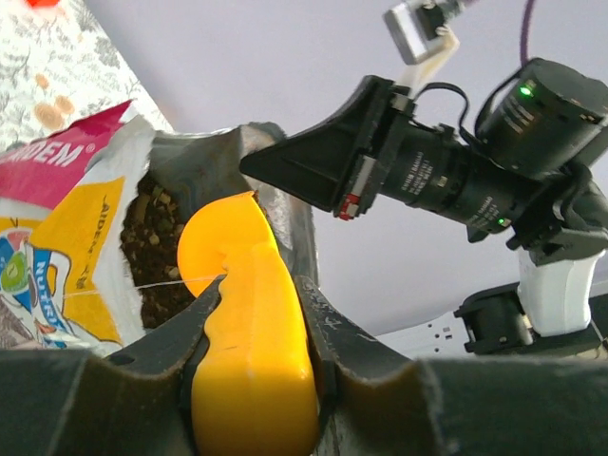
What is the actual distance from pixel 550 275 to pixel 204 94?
0.62 meters

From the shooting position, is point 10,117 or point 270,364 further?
point 10,117

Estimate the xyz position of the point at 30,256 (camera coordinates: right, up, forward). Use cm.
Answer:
(-17.8, -1.9, 25.0)

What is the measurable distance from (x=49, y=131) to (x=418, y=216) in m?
0.66

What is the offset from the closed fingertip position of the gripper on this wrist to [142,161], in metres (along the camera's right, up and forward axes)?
(-0.072, 0.056, 0.065)

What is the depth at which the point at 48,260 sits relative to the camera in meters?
0.23

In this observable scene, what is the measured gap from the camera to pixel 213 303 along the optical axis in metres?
0.11

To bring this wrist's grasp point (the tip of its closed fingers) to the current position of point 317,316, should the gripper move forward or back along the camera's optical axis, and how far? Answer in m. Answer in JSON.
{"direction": "back", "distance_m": 0.046}

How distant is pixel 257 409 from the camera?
0.230 ft

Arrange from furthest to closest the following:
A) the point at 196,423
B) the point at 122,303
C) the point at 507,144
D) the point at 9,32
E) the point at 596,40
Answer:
the point at 596,40
the point at 9,32
the point at 507,144
the point at 122,303
the point at 196,423

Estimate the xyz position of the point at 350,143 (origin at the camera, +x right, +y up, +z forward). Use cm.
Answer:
(3.3, 6.1, 30.3)

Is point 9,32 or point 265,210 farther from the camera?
point 9,32

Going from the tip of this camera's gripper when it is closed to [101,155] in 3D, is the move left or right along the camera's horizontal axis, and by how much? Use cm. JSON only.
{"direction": "left", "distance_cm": 11.1}

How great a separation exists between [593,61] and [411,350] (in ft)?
1.71

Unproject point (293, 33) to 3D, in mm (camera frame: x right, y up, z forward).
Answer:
(-20, 327, 688)

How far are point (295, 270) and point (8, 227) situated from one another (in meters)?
0.23

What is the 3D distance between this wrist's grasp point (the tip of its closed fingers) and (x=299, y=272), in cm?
18.3

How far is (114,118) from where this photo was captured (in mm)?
312

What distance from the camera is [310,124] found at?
2.507 feet

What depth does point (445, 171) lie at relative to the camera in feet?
0.98

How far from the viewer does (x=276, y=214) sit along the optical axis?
1.104 feet

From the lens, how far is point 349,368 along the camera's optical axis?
0.07 metres

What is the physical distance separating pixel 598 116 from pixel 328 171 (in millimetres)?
165

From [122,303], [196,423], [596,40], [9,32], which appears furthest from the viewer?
[596,40]

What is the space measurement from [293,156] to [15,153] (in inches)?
10.12

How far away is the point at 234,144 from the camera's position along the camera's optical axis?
315mm

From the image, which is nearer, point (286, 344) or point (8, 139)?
point (286, 344)
